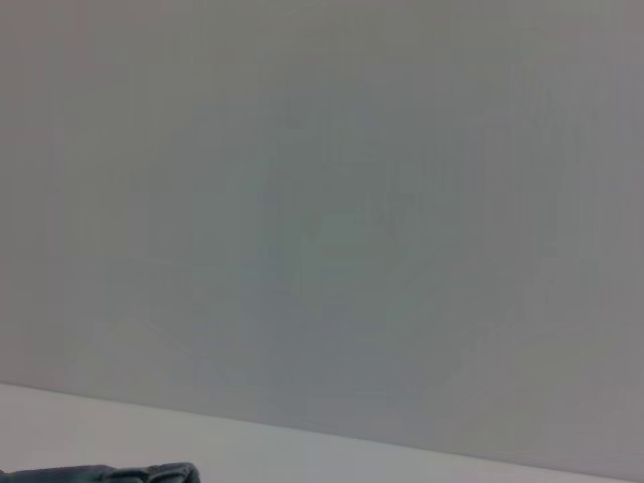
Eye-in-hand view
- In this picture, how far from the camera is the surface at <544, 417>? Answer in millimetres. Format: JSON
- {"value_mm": 439}
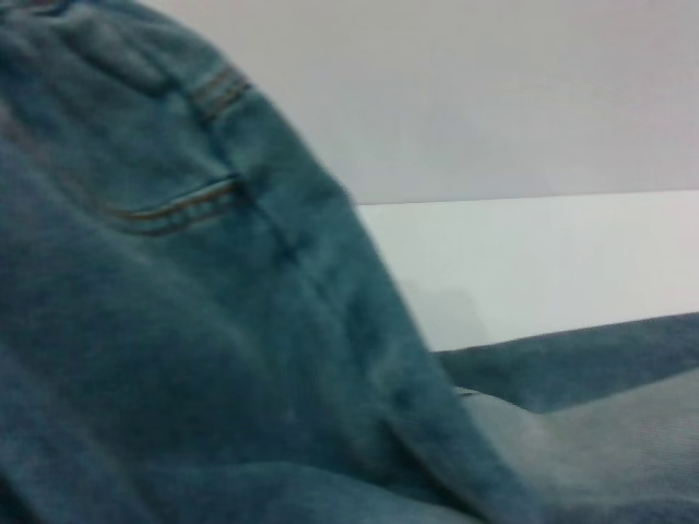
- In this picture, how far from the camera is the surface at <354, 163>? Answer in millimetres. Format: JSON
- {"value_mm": 461}
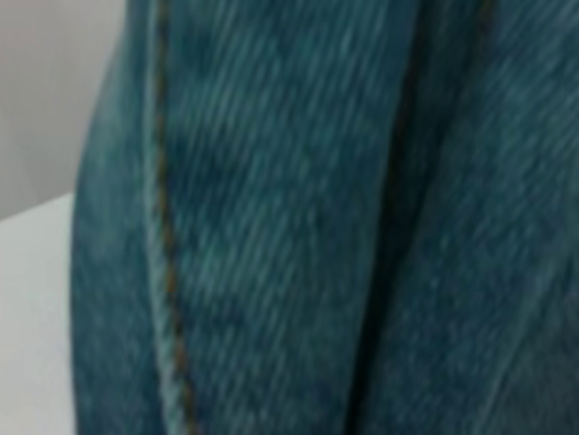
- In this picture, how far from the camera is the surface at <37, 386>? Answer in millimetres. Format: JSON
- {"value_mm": 405}
